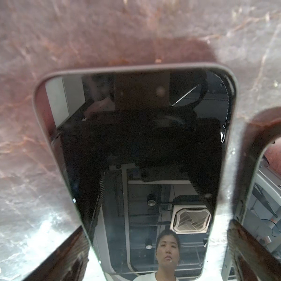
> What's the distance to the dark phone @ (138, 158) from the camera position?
Around 3.0 in.
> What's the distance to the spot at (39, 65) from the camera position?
Around 2.4 in.
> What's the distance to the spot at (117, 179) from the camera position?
Around 3.2 in.
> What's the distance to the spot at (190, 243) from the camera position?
Around 4.2 in.
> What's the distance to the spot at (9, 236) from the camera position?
Around 4.0 in.
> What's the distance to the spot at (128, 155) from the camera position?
Around 3.0 in.
